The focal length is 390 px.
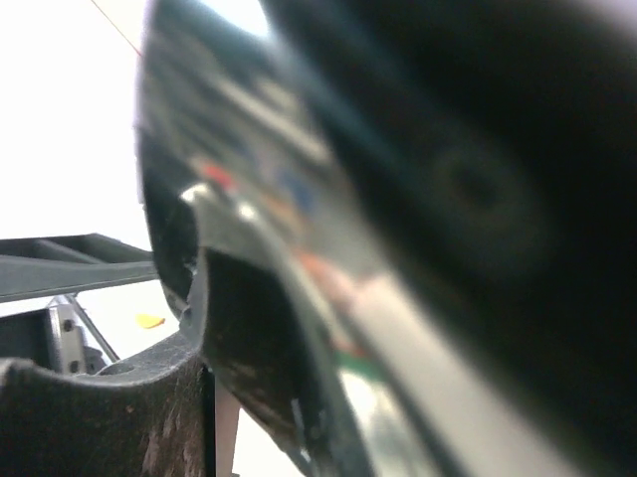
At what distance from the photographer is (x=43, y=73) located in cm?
63.7

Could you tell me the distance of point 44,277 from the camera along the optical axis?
0.443 feet

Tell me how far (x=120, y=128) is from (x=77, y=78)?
11.3 centimetres

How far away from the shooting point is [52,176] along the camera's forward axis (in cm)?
70.7

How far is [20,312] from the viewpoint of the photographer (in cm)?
17.4

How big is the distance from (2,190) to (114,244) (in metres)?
0.67

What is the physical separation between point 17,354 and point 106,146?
68.4 centimetres

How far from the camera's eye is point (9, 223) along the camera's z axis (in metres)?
0.69

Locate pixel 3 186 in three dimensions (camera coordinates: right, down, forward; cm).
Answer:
(-54.4, -9.4, 65.9)

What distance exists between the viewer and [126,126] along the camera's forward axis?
76.7 cm

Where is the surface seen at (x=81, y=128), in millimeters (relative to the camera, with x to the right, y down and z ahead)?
(-441, -207, 708)

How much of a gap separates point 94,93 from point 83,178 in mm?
160

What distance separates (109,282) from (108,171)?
73.9 cm

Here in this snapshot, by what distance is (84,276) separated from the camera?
14.0 cm

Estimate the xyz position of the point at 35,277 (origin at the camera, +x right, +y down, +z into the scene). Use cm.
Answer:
(-9.9, 1.3, 13.4)

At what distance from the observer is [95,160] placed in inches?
29.50

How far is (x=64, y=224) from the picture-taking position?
29.76 inches
